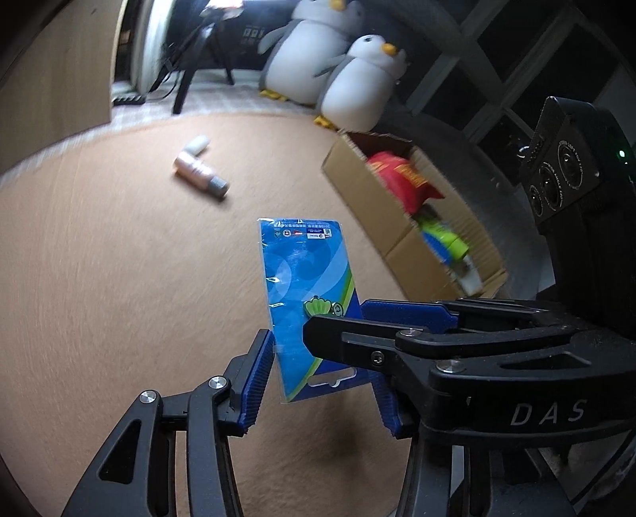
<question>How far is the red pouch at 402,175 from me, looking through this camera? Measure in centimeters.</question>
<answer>26.8 cm</answer>
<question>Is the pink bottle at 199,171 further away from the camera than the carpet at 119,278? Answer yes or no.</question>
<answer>yes</answer>
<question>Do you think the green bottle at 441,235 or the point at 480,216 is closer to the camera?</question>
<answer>the green bottle at 441,235</answer>
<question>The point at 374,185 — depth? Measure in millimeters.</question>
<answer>259 mm</answer>
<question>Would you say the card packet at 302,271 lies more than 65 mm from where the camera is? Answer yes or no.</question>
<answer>yes</answer>
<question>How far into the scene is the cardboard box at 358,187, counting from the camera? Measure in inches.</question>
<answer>11.0 in</answer>
